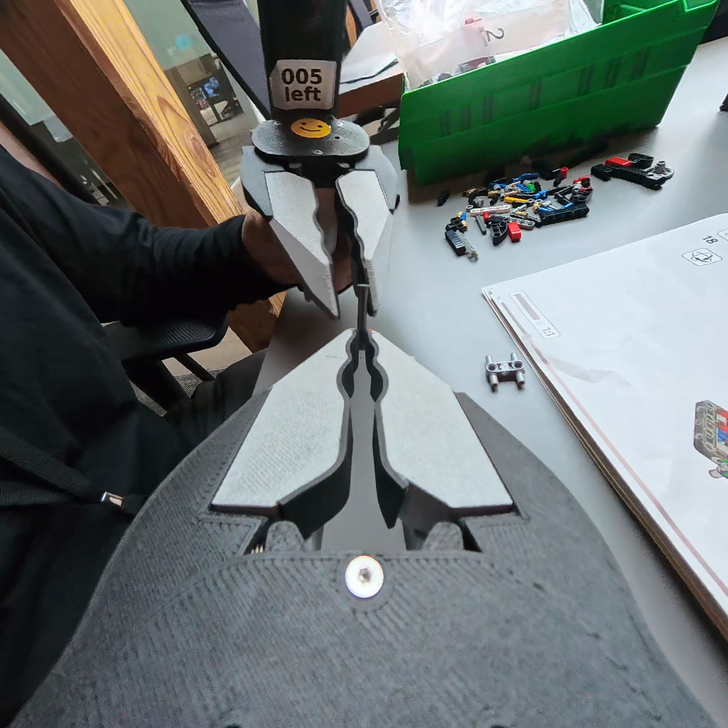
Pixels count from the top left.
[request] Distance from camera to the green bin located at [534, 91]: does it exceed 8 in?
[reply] yes
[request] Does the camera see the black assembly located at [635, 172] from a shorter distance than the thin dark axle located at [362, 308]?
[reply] no
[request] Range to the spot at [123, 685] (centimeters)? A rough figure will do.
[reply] about 4 cm
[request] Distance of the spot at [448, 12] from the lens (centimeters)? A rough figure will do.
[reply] about 36 cm
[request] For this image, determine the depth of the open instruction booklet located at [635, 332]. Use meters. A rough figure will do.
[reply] about 0.20 m
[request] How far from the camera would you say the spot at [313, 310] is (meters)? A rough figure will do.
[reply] about 0.32 m
